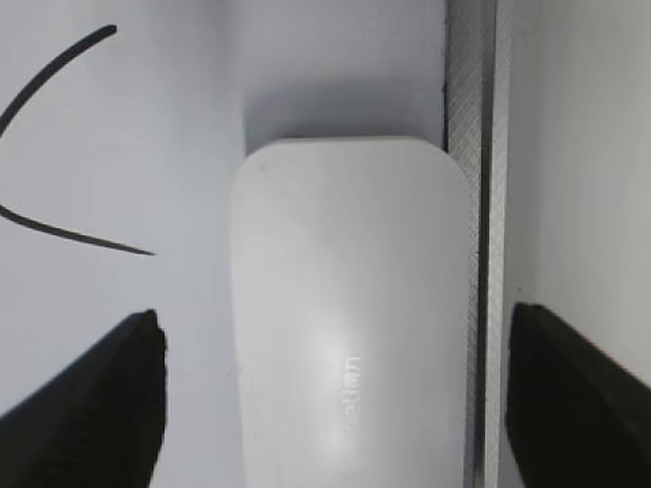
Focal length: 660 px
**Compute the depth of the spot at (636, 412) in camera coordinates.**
Around 85 mm.

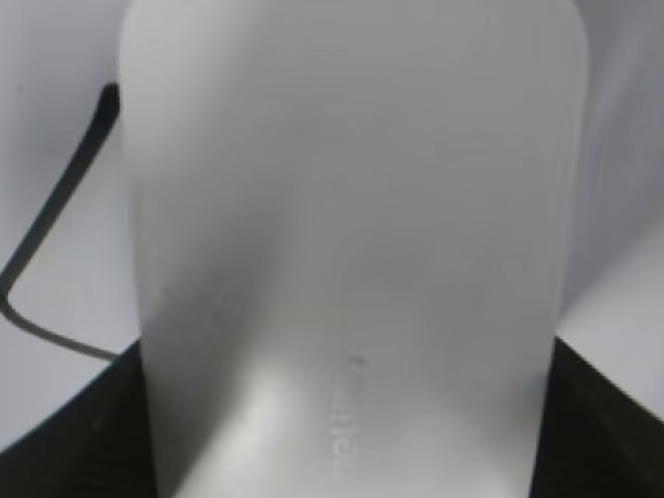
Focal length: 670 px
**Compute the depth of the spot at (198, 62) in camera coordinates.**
Around 89 mm.

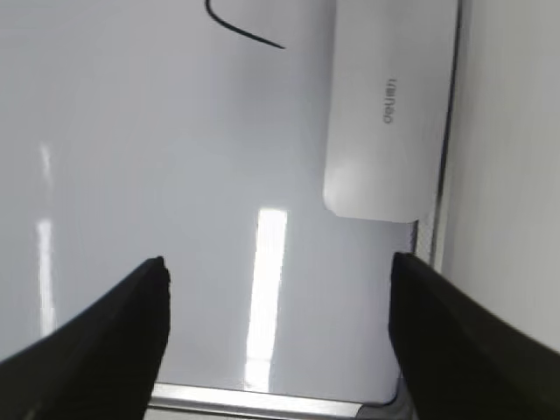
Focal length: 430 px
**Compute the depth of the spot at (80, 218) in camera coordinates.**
Around 287 mm.

